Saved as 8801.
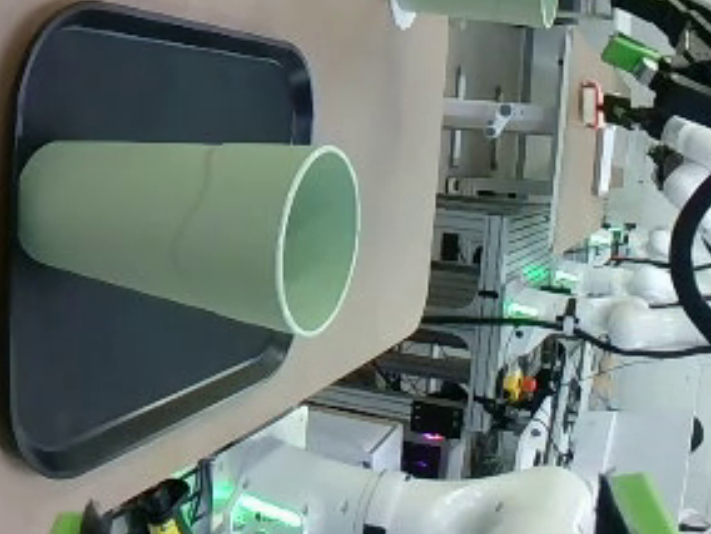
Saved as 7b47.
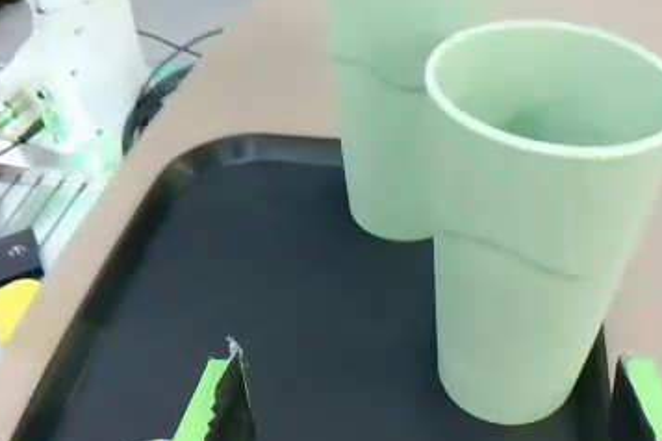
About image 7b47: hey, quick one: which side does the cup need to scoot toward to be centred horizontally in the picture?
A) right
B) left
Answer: B
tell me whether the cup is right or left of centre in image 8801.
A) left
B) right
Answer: A
